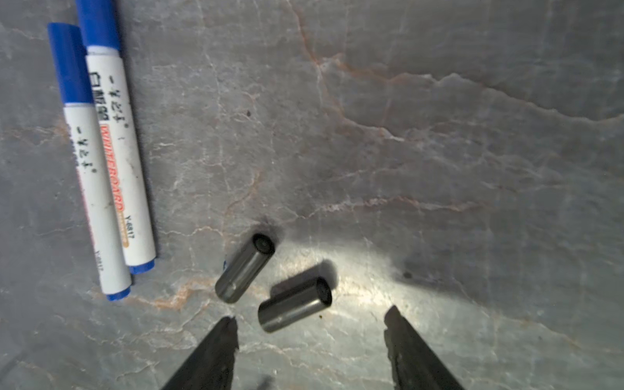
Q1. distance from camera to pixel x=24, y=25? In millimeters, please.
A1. I'd say 140 millimeters.

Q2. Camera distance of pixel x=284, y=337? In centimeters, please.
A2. Roughly 13.9 centimeters.

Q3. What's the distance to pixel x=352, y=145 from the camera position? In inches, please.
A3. Somewhere near 4.1 inches.

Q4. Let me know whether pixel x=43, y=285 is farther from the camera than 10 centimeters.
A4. Yes.

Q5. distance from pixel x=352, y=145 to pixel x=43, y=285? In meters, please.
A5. 0.248 meters

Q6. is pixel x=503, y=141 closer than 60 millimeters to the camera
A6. No.

